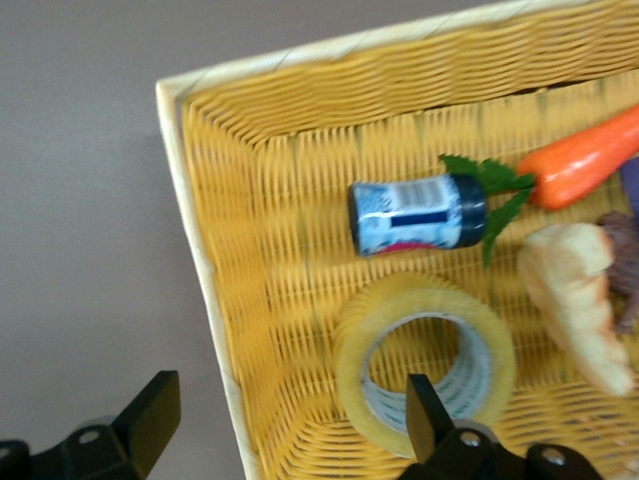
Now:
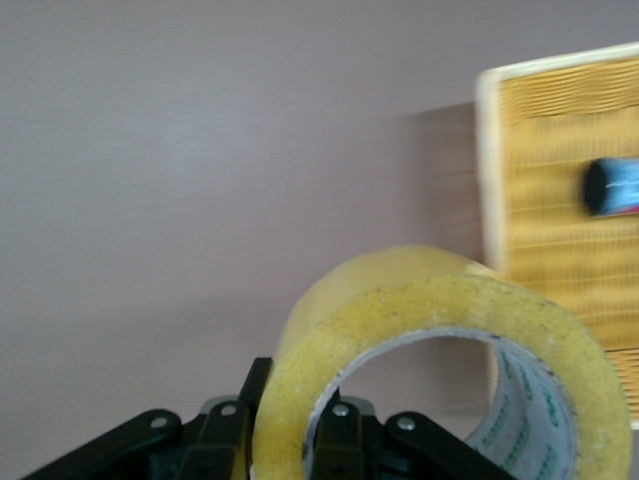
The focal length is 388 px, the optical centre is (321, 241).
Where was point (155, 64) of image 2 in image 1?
out of view
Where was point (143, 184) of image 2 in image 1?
out of view
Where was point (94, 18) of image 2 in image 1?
out of view
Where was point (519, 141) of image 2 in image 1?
[262, 167]
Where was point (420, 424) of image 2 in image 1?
on the gripper
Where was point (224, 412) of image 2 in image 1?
on the gripper
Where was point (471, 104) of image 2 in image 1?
hidden
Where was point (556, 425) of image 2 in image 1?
moved
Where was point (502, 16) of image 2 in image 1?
[225, 13]
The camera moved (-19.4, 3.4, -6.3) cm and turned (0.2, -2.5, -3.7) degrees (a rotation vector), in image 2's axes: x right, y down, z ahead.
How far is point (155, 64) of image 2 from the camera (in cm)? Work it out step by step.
Same point in image 1: out of view, so can't triangulate
Estimated depth ≈ 34.0 cm
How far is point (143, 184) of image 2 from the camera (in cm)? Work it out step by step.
Same point in image 1: out of view, so can't triangulate
Estimated depth ≈ 35.5 cm
